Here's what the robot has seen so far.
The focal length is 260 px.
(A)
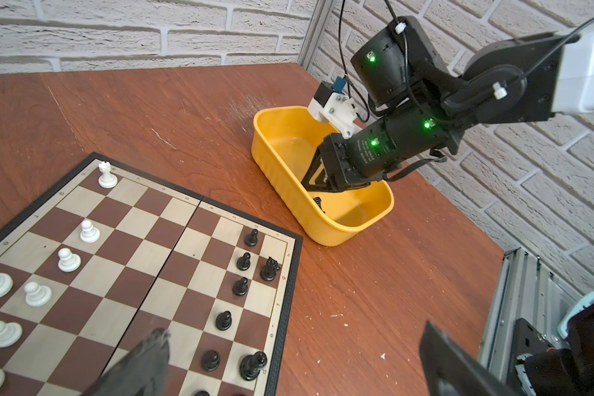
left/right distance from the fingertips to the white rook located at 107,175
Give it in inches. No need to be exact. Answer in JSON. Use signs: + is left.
{"left_in": 9}
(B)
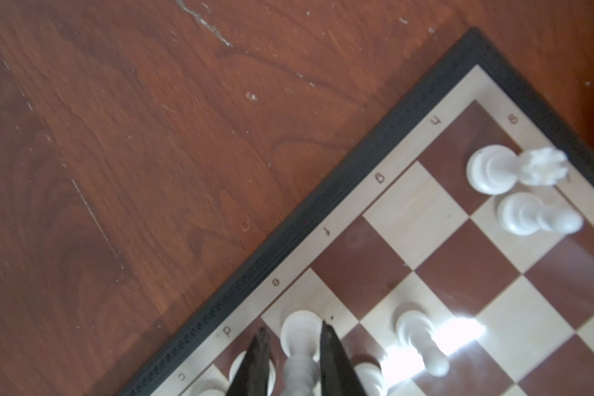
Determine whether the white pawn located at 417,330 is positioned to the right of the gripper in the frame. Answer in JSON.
{"result": true}
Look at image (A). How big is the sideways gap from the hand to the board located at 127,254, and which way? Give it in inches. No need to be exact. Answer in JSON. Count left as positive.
{"left_in": 7}
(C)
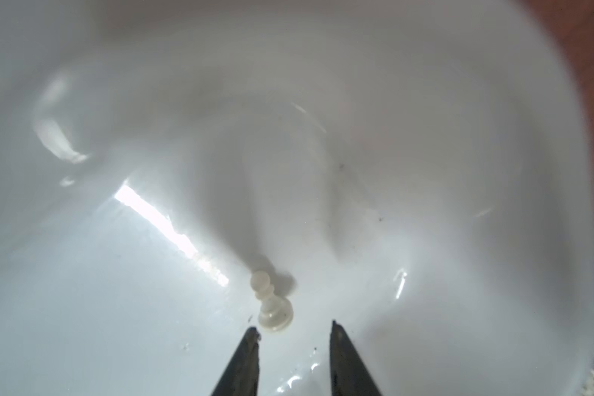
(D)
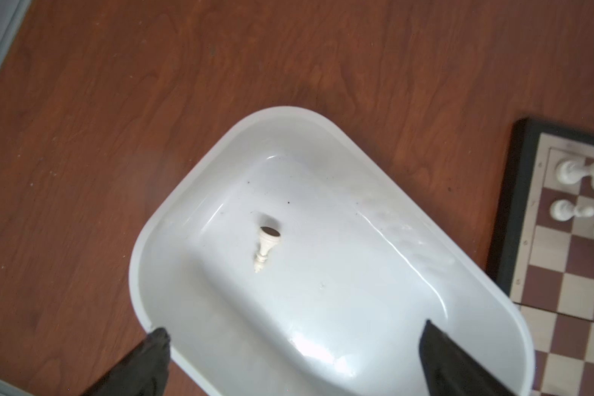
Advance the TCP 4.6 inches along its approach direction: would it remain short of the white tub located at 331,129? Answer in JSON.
{"result": false}
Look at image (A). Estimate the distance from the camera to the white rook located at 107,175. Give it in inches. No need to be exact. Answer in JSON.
{"result_in": 12}
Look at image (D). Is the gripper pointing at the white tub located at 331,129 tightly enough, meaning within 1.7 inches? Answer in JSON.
{"result": false}
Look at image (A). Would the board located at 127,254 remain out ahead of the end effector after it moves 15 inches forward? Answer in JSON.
{"result": false}
